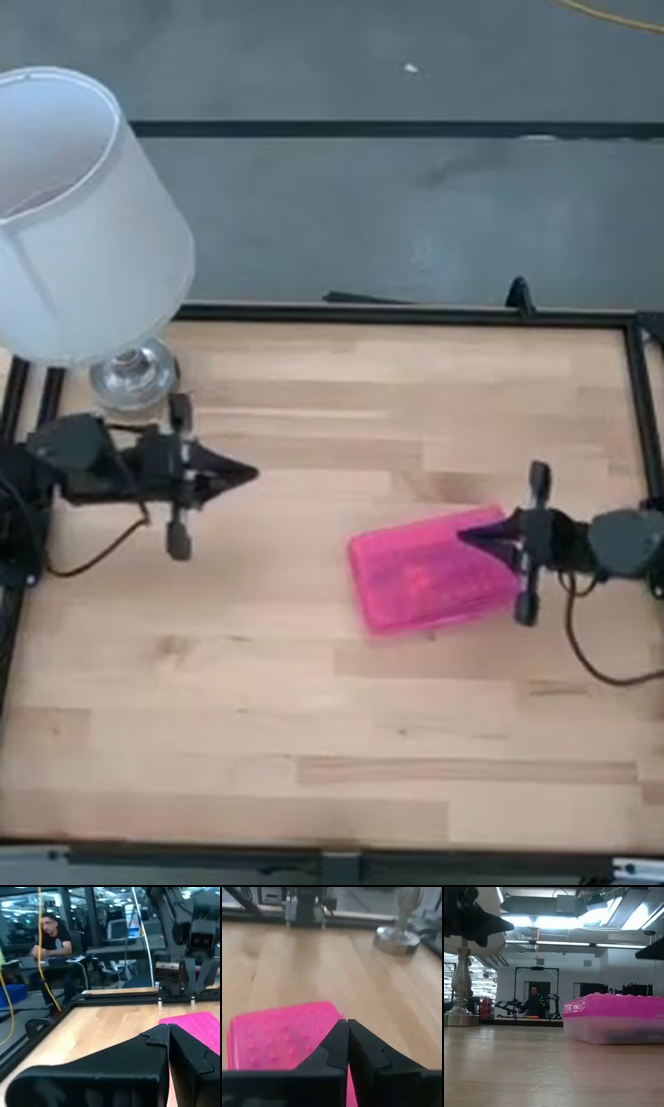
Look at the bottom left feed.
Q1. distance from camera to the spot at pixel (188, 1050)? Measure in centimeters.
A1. 7 centimeters

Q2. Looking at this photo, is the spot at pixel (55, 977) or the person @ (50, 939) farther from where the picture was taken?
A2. the person @ (50, 939)

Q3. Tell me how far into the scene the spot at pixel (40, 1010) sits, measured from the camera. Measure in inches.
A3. 119 inches

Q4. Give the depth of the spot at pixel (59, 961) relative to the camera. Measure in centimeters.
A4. 194 centimeters

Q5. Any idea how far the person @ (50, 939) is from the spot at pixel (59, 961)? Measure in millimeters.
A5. 718 millimeters

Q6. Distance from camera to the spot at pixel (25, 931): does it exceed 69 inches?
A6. yes

